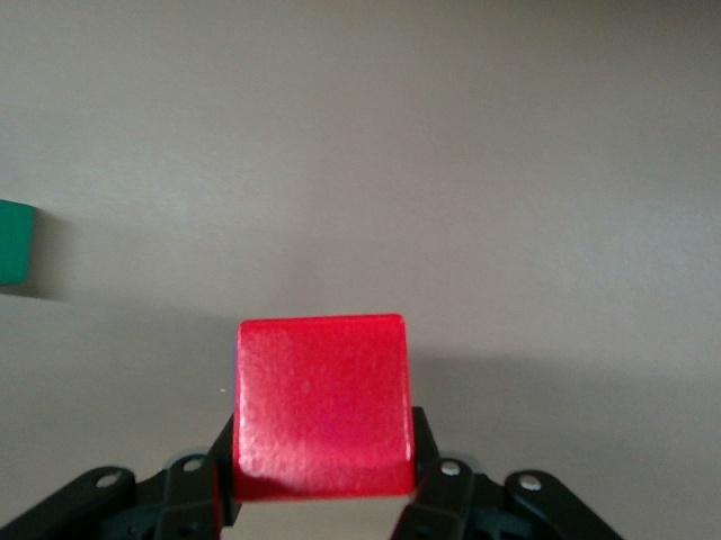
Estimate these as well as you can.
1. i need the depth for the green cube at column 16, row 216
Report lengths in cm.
26.2 cm
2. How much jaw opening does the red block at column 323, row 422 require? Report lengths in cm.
5.1 cm
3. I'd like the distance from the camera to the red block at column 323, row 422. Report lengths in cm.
12.5 cm
